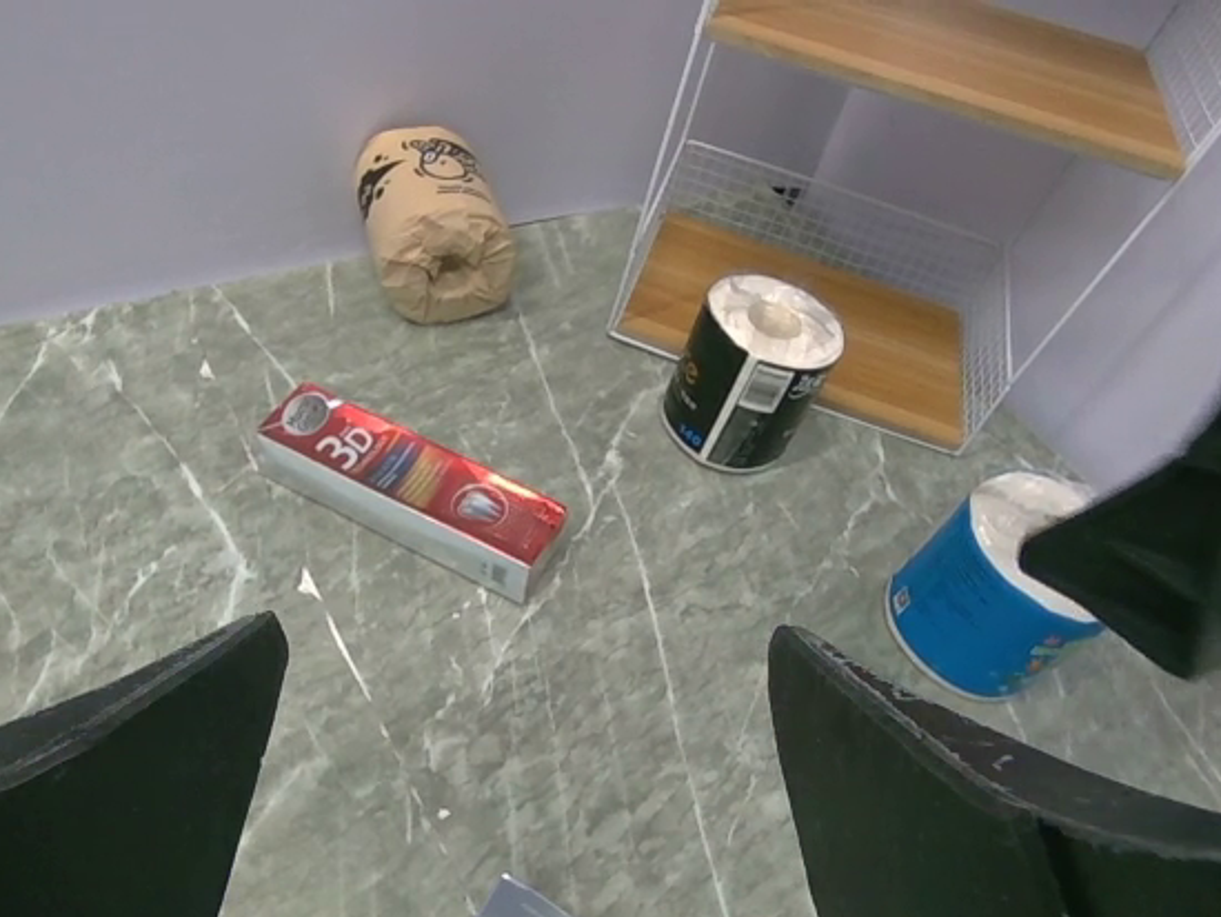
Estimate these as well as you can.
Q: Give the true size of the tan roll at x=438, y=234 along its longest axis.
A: 6 inches
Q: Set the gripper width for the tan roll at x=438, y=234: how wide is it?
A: 4 inches
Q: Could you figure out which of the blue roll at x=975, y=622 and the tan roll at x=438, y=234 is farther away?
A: the tan roll
